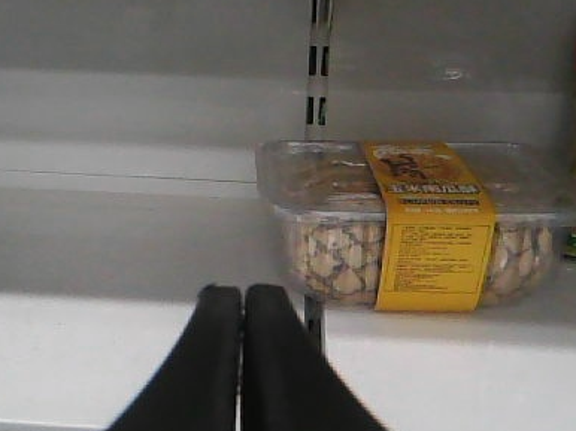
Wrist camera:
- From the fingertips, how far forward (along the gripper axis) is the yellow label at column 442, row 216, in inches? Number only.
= 13.6
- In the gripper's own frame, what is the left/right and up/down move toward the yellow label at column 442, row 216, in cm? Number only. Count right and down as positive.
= 13.8, 14.7
